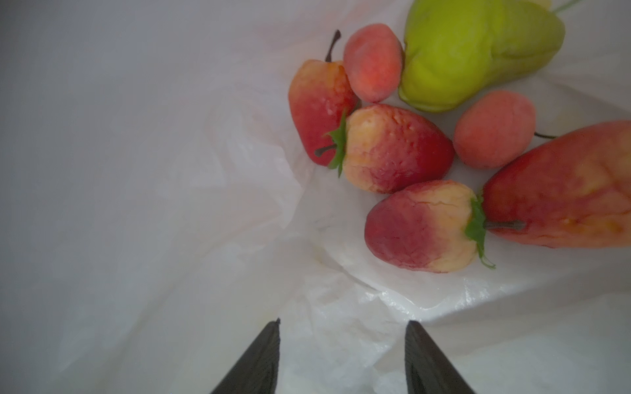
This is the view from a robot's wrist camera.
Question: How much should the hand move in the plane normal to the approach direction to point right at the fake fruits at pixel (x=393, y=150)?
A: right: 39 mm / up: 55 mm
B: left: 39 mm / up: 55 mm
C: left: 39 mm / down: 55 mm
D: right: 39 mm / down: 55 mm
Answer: A

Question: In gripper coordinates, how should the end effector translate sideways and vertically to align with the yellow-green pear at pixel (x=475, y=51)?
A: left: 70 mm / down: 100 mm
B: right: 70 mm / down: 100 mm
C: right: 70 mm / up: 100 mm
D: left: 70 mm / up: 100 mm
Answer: C

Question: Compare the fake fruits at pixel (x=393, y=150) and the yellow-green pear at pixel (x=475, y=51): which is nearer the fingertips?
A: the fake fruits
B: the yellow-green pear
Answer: A

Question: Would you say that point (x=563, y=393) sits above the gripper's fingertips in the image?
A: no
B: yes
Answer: A

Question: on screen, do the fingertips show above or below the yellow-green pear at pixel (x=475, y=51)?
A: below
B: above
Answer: A

